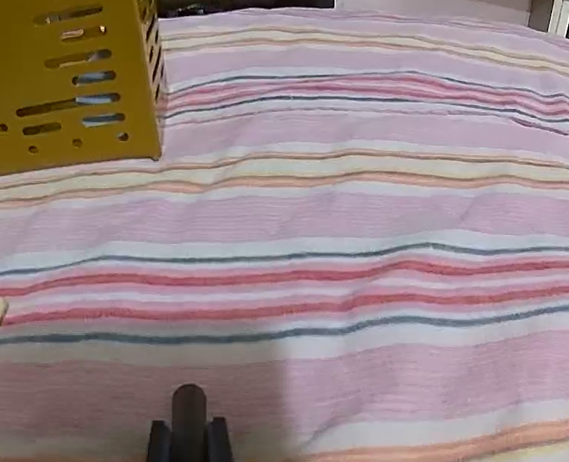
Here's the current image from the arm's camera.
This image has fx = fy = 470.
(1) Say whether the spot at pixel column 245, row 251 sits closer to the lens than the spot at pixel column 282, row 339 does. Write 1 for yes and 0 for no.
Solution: 0
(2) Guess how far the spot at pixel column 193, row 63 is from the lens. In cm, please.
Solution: about 28.0 centimetres
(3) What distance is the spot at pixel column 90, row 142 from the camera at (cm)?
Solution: about 20.3 centimetres
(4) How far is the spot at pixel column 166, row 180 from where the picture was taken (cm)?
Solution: about 19.4 centimetres
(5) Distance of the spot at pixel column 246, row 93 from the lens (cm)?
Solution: about 25.3 centimetres
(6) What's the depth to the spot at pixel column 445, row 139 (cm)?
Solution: about 22.9 centimetres
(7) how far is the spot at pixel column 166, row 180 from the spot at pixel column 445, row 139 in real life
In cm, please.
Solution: about 13.8 centimetres
